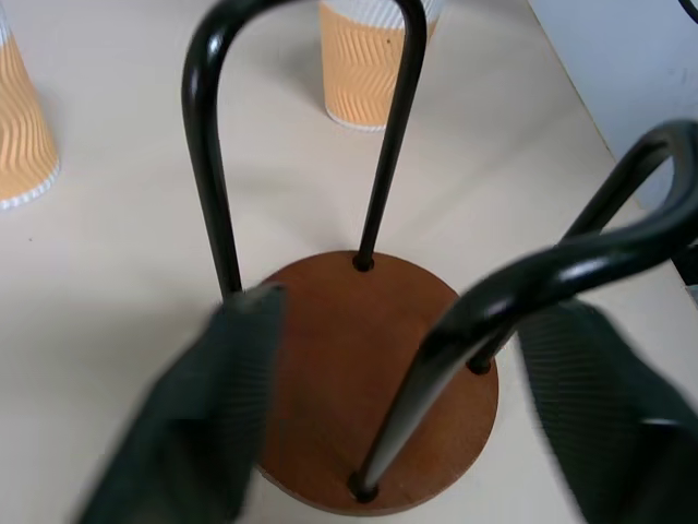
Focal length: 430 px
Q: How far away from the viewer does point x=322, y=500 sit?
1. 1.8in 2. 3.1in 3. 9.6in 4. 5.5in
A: 4
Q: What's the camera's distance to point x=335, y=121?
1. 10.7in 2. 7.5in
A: 1
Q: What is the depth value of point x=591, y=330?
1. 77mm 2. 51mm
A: 1
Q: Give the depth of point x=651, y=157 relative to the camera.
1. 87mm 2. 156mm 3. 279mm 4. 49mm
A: 1
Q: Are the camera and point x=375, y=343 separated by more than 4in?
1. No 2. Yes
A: 2
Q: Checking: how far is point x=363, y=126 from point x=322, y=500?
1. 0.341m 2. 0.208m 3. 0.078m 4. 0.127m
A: 2
